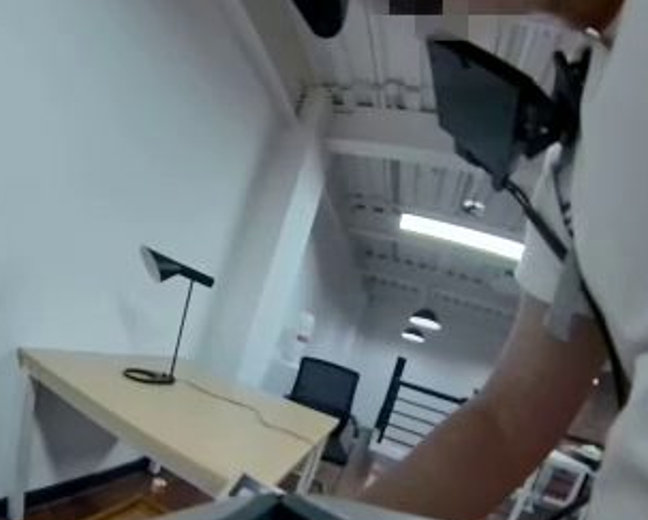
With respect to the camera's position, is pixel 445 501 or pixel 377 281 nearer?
pixel 445 501

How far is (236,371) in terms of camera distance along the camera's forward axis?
1.854 meters

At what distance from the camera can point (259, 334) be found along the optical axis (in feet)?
6.834

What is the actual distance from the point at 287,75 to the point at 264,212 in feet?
3.046

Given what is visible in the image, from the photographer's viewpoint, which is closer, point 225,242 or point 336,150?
point 225,242

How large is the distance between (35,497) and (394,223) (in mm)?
4442

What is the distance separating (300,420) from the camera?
1.138 metres

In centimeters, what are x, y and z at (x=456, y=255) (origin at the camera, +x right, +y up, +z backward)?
(182.7, 9.7, -452.0)

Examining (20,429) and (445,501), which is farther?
(20,429)

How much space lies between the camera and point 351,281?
5.166 m

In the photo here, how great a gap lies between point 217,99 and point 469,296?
4568 mm

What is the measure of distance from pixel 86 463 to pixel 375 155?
2763 mm

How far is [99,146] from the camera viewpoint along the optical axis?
1020 mm

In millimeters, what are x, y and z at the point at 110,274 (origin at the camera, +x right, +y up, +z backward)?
(-861, -29, -1136)

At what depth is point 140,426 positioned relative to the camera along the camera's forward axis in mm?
591

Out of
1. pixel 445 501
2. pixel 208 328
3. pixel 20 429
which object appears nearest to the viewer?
pixel 445 501

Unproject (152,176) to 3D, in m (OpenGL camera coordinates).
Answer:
(-0.726, 0.396, -1.301)

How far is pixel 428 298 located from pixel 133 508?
17.232ft

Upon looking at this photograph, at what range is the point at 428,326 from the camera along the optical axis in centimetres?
484.3

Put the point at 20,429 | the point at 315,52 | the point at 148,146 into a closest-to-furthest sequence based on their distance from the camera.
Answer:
the point at 20,429
the point at 148,146
the point at 315,52

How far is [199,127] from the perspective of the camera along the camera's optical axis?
1540mm

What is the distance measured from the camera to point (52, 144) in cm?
83.7

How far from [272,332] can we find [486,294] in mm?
3934
